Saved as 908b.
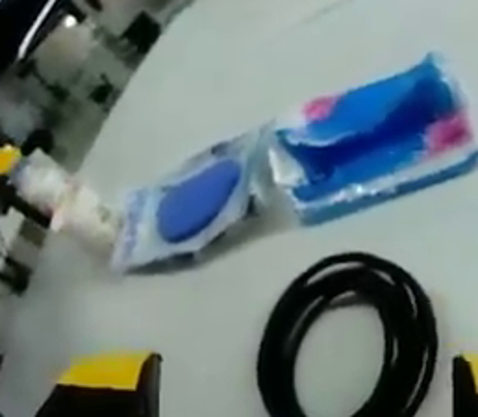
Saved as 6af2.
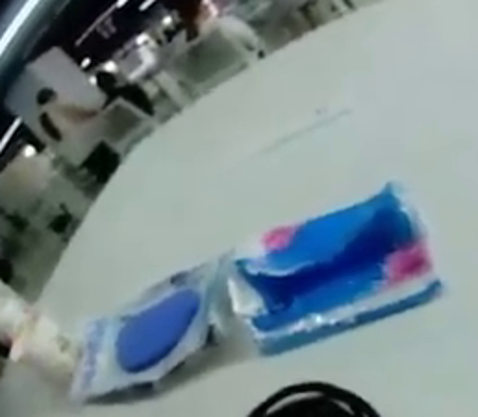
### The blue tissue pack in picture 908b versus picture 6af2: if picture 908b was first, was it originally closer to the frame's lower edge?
no

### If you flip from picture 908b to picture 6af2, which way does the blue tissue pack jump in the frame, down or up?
down

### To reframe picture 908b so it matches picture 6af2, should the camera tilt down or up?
up

